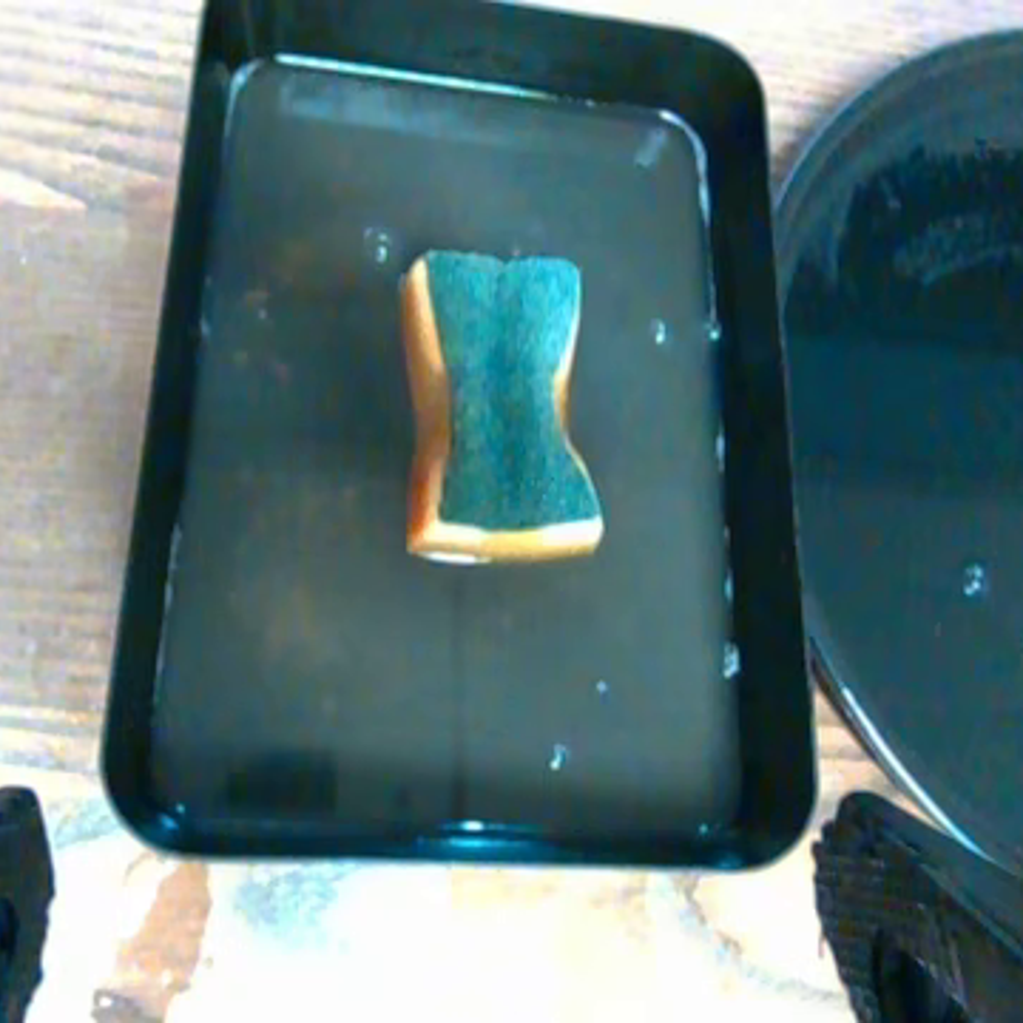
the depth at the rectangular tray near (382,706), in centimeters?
roughly 27.1cm
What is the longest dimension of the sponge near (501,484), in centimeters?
roughly 9.3cm
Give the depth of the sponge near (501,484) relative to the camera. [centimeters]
roughly 26.7cm
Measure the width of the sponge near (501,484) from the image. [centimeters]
roughly 4.7cm
